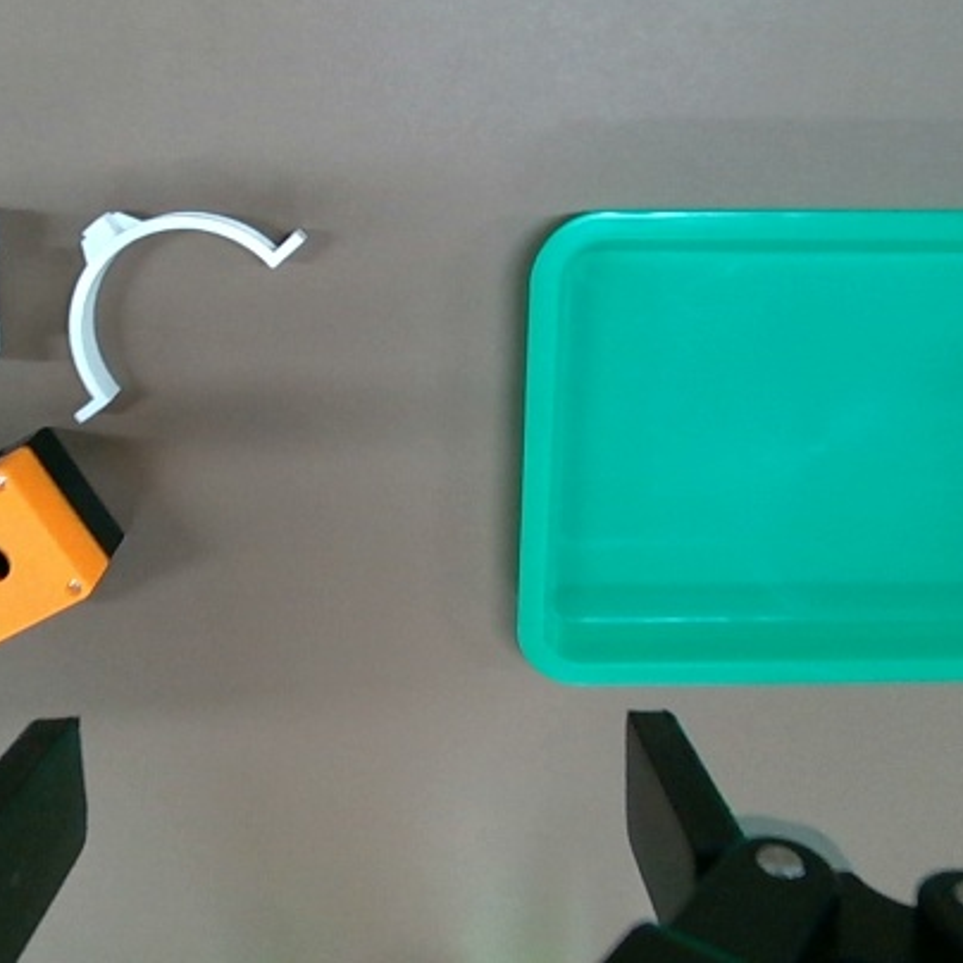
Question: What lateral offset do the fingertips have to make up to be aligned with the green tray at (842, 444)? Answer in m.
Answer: right: 0.248 m

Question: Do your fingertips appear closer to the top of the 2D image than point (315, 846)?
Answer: yes

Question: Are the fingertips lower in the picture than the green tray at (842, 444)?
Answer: yes

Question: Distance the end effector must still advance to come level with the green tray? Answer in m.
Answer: ~0.338 m

